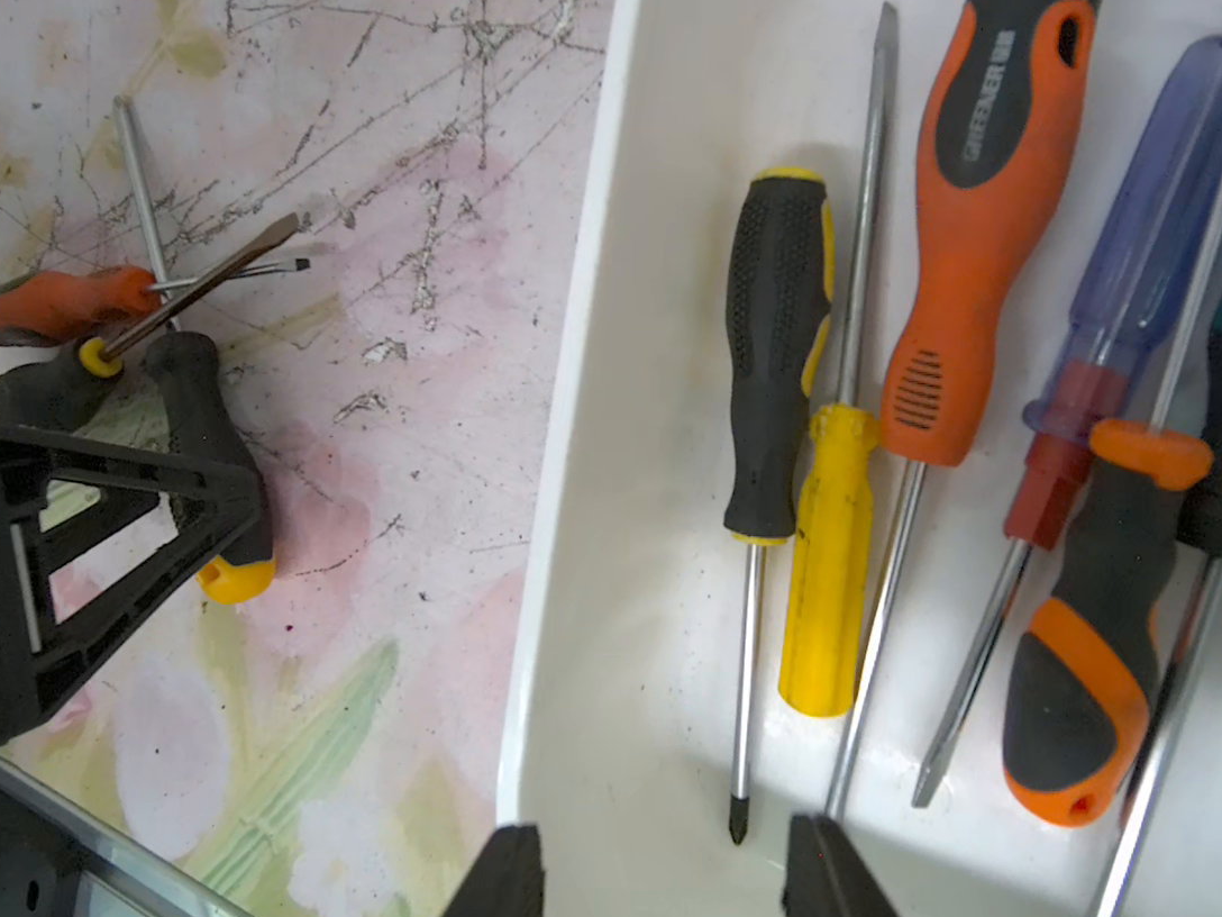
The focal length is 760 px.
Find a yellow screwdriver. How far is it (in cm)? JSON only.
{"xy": [819, 669], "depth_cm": 17.9}
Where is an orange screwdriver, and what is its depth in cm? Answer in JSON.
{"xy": [1006, 102], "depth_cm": 15.3}
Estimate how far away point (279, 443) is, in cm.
26.1
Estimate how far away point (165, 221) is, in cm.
28.2
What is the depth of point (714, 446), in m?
0.202
